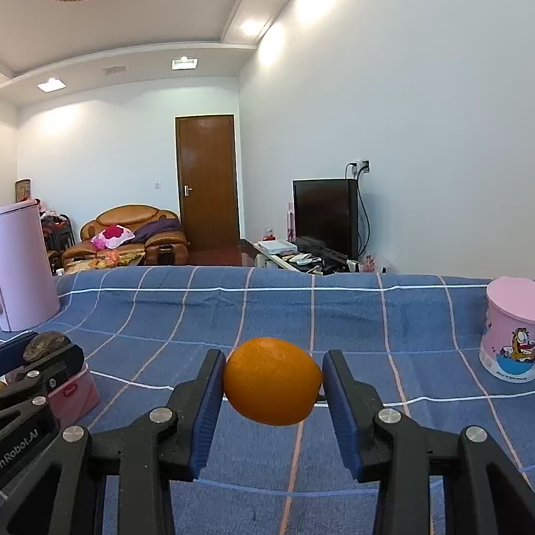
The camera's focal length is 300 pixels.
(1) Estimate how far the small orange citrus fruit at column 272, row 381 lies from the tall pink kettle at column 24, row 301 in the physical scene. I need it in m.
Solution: 0.505 meters
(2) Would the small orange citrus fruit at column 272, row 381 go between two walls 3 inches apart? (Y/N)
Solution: Y
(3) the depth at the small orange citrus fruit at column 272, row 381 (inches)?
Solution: 4.1 inches
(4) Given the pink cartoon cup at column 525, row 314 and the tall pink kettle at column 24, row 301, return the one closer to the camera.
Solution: the pink cartoon cup
